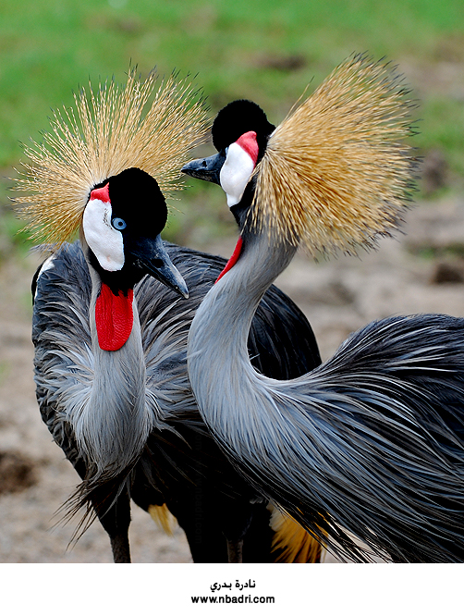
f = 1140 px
Query: What's the depth of the crowned crane near (142, 331) in this frame, in m? Number only.
Result: 1.25
Query: In this picture, how far from the camera is the surface at (70, 300), in m? Number only.
Result: 1.29
Query: Ranking the surface at (448, 367) and the surface at (285, 333) by distance from the camera, which comes out farther?
Result: surface at (285, 333)
